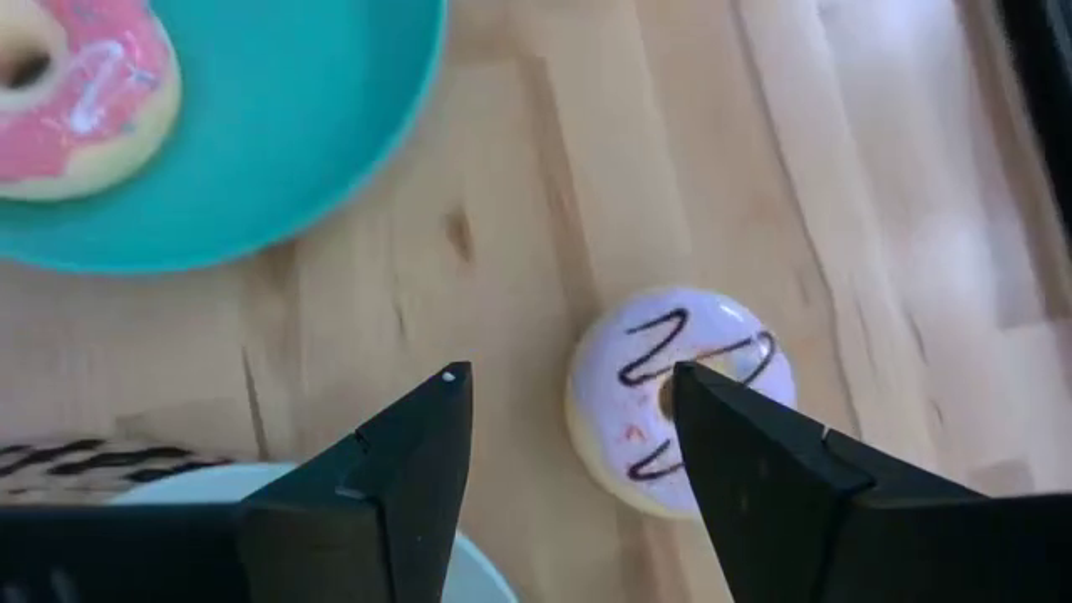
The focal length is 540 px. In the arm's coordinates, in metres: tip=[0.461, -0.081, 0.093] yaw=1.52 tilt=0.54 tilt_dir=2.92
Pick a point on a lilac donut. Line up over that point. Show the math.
Lilac donut: pixel (620, 394)
Where the gripper would land: (534, 390)
Error right in the picture ≈ 0.026 m
Error up in the picture ≈ -0.001 m
Picture right, in the arm's axes = (cos(yaw), sin(yaw)) = (cos(1.52), sin(1.52)) = (0.051, 0.999)
Picture up, in the arm's axes = (-sin(yaw), cos(yaw)) = (-0.999, 0.051)
Move = error right × picture right + error up × picture up = 0.026 × (0.051, 0.999) + (-0.001) × (-0.999, 0.051) = (0.002, 0.026) m
Target = tip + move = (0.461, -0.081) + (0.002, 0.026) = (0.463, -0.055) m
Length of the move = √(0.002² + 0.026²) = 0.026 m
Lined up already (within 0.02 m)? 0.026 ≥ 0.02, so no
